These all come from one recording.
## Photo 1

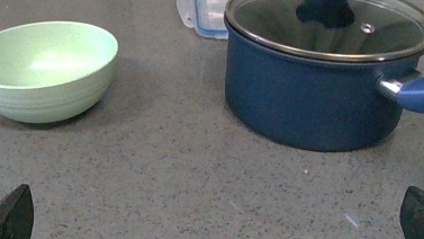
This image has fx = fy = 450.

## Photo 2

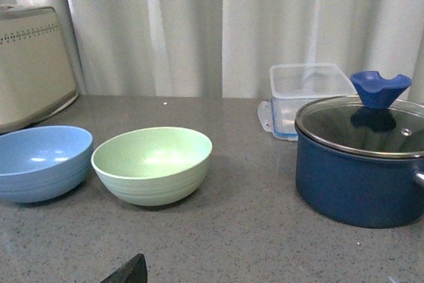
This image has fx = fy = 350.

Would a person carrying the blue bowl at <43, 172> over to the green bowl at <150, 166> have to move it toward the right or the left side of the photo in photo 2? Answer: right
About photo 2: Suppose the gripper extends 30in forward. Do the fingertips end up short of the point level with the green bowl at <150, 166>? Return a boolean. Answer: false
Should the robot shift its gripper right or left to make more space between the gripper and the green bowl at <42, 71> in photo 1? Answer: right
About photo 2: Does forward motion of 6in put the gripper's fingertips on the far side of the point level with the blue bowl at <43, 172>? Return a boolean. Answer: false
